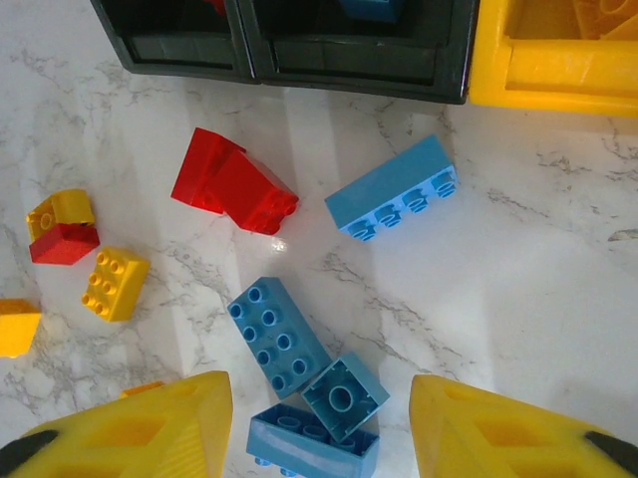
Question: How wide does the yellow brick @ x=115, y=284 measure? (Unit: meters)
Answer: 0.039 m

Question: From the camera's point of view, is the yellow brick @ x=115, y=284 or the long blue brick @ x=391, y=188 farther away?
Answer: the yellow brick

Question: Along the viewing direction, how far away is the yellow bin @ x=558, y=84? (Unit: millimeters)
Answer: 162 mm

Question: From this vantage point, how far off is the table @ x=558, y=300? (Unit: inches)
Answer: 7.3 in

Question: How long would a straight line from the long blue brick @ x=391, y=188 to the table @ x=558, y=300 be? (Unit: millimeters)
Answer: 96 mm

